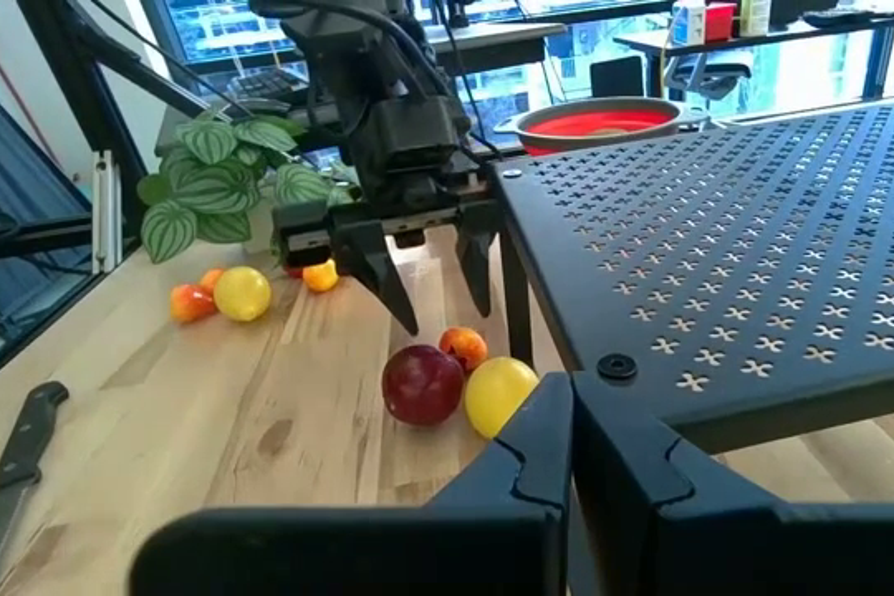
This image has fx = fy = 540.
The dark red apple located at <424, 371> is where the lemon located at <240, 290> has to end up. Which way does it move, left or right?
Right.
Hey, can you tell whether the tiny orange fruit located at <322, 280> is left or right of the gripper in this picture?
Left.
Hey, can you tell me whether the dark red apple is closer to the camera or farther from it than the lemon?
Closer.
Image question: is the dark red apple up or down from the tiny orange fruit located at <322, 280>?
Down.
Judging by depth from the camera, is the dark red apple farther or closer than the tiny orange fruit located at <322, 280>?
Closer.
